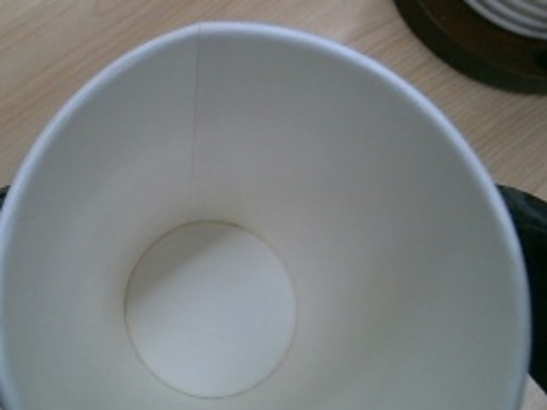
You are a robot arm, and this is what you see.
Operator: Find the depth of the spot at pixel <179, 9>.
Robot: approximately 0.18 m
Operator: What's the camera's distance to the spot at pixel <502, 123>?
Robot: approximately 0.19 m
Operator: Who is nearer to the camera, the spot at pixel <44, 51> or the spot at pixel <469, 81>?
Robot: the spot at pixel <44, 51>
